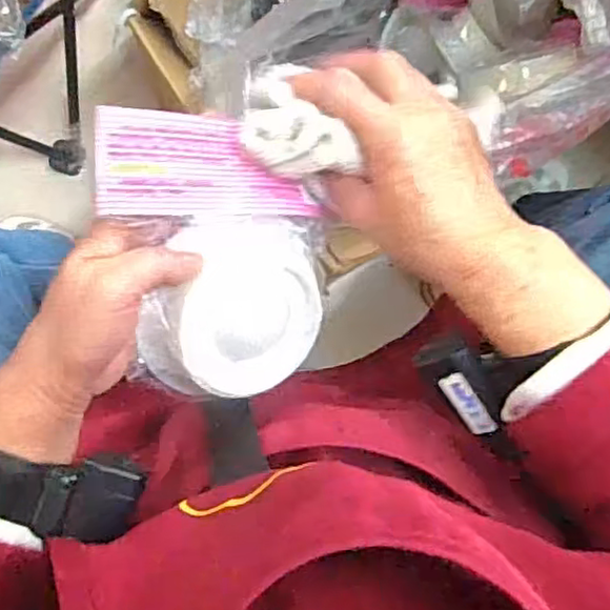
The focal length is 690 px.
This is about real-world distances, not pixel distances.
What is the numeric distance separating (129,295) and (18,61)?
62.0cm

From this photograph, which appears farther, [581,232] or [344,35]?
[344,35]

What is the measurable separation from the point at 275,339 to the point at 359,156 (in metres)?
0.112

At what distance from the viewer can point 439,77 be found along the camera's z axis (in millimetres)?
721

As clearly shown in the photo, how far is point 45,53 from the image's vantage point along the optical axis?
0.809m

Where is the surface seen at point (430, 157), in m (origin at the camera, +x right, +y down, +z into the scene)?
(0.060, -0.074, 0.345)

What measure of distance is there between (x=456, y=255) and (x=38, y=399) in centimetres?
21.6

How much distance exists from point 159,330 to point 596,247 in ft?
0.960

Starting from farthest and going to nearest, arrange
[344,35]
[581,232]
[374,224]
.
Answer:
[344,35] > [581,232] > [374,224]

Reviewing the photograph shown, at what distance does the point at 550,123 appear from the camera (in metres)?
0.535

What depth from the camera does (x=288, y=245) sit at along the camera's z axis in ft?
1.253

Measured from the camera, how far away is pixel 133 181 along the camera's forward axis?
315 millimetres

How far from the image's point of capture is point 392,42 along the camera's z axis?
0.731 metres

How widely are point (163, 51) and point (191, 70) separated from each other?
3.3 cm

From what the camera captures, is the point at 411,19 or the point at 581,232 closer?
the point at 581,232

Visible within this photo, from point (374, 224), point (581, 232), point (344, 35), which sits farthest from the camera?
point (344, 35)

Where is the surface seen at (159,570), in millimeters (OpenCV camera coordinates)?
(-56, 99, 258)

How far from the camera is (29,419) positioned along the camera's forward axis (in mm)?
319

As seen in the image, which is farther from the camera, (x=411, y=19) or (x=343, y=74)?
(x=411, y=19)

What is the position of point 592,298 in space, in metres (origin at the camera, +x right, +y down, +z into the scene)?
(0.133, -0.005, 0.344)

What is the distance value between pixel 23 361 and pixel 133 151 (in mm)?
116

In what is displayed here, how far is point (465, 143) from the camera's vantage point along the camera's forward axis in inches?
13.86

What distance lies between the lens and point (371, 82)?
35.8 centimetres
